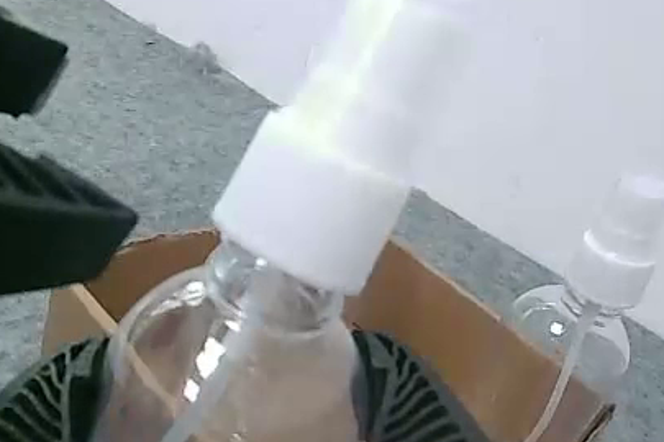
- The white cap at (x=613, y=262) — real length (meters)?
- 0.043 meters
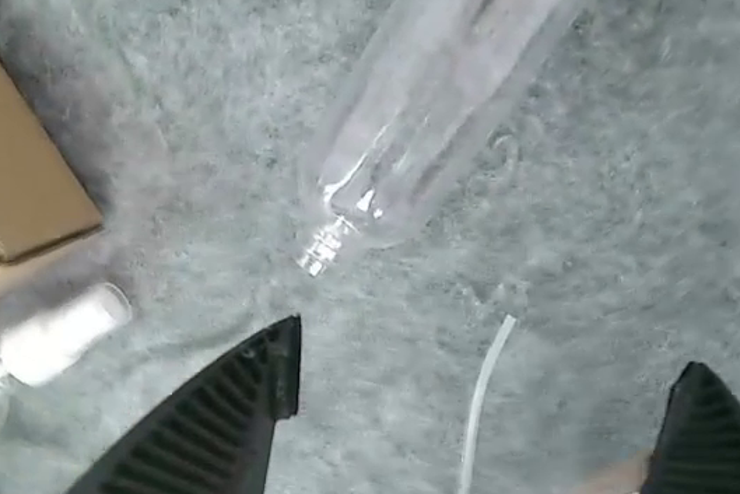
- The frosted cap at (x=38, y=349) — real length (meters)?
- 0.048 meters
